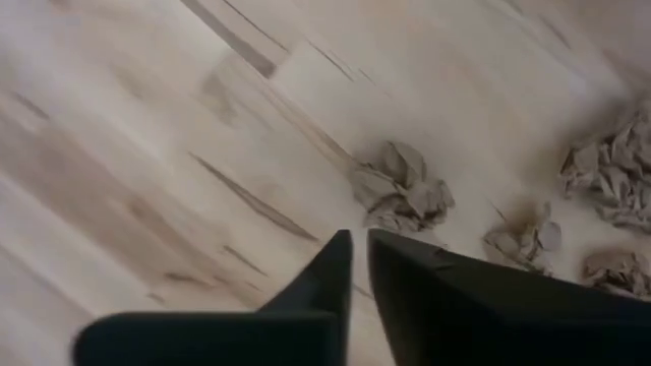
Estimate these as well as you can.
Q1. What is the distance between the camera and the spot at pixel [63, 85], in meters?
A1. 0.214 m

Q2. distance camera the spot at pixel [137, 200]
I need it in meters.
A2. 0.227 m

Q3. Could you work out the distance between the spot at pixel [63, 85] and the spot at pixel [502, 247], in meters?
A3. 0.309 m

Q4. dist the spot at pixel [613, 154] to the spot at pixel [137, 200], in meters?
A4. 0.308 m

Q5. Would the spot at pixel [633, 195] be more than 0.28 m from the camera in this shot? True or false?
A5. false

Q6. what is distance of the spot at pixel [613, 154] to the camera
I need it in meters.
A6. 0.197 m

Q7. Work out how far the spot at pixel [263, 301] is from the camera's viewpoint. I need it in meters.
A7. 0.240 m

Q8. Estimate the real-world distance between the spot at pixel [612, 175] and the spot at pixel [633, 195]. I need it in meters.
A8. 0.018 m

